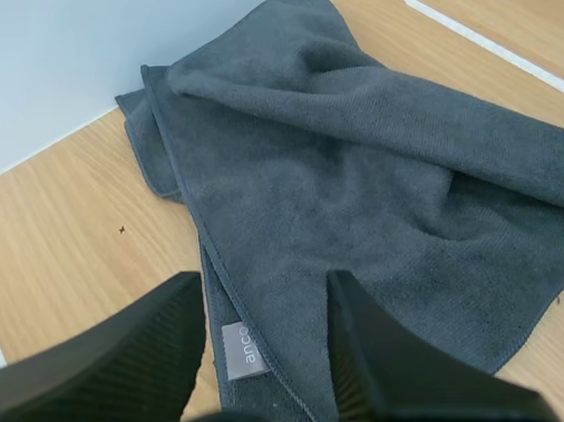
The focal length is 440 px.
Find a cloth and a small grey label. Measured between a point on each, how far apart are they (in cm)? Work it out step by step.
Cloth: at (314, 160), depth: about 31.0 cm
Small grey label: at (244, 361), depth: about 24.7 cm
Difference in the image plane: about 12.4 cm
Depth difference = 31.0 - 24.7 = 6.3 cm
Straight-line distance = sqrt(difference in the image plane^2 + depth difference^2) = sqrt(12.4^2 + 6.3^2) = 13.9 cm
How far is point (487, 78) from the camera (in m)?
0.368
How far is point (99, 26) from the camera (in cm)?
32.4
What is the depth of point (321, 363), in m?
0.244
